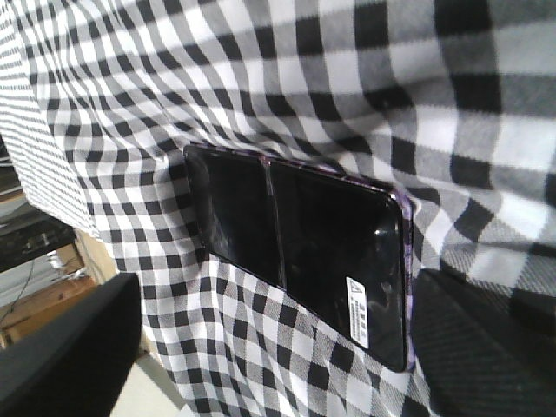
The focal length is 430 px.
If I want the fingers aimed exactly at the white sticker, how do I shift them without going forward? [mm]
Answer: right 28; down 25
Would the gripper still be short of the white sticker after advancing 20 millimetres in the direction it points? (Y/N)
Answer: Y
